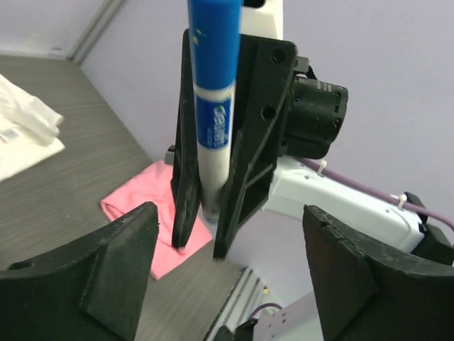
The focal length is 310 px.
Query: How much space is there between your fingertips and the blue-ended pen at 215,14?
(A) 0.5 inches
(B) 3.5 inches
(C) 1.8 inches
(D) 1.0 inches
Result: (B) 3.5 inches
